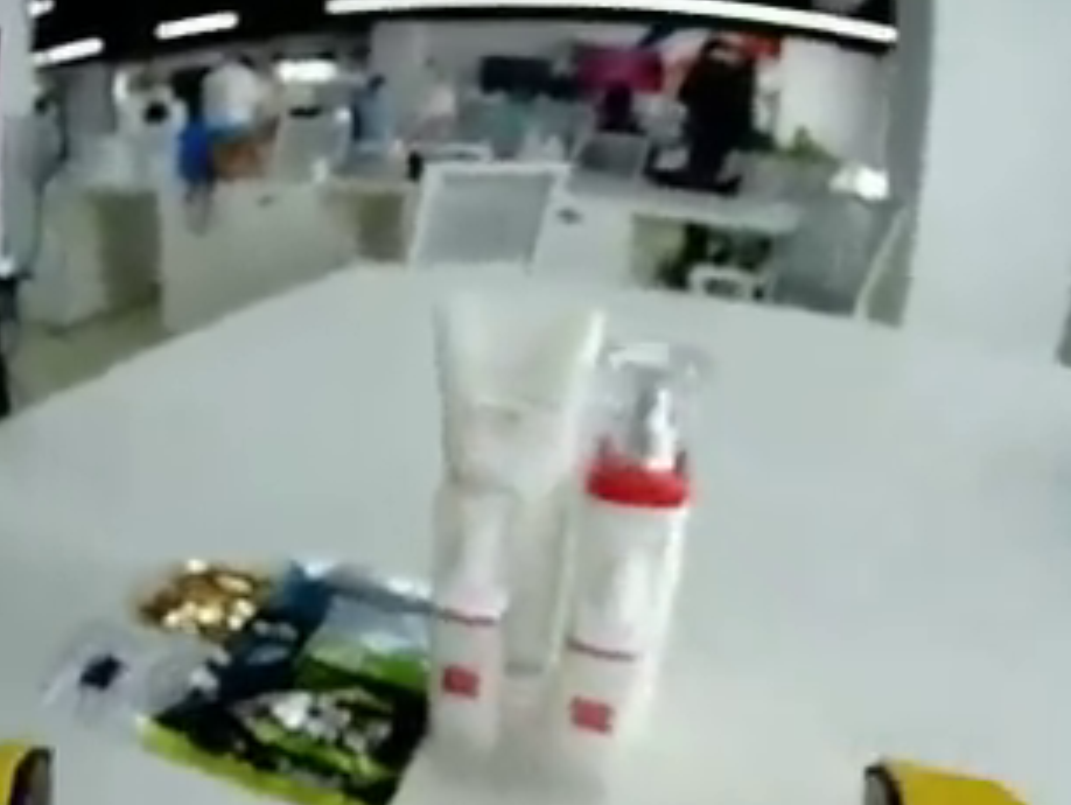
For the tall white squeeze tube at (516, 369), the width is 4.8 centimeters.
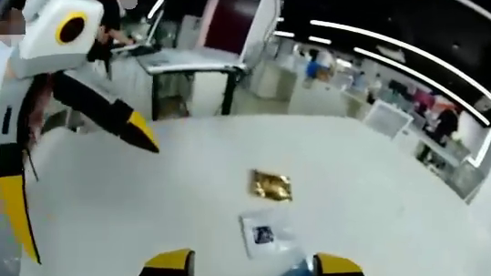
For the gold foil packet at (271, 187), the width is 6.2 centimeters.
